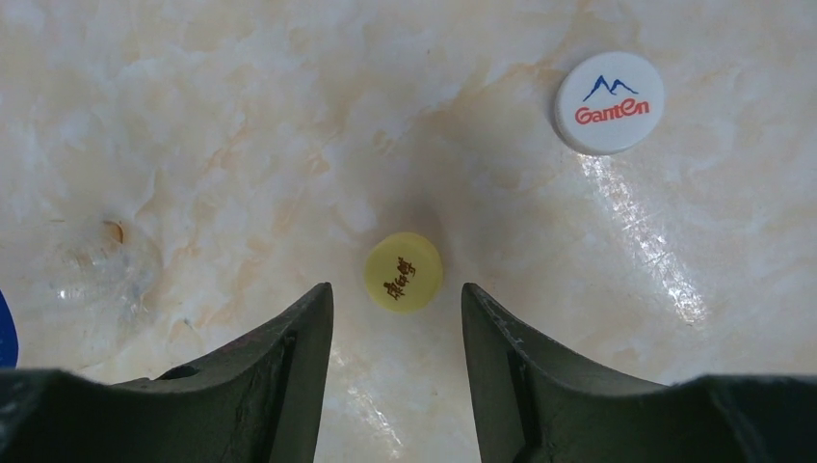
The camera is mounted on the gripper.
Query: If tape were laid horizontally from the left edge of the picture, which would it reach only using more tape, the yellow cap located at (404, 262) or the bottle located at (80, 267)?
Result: The yellow cap
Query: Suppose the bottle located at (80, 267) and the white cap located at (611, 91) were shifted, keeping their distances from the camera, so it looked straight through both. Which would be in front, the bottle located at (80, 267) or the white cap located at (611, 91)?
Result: The white cap
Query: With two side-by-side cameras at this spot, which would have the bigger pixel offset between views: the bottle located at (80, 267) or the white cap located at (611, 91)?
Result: The white cap
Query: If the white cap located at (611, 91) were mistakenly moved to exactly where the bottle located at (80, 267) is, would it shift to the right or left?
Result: Left
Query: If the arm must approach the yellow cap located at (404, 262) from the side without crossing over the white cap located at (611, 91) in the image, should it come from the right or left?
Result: Left
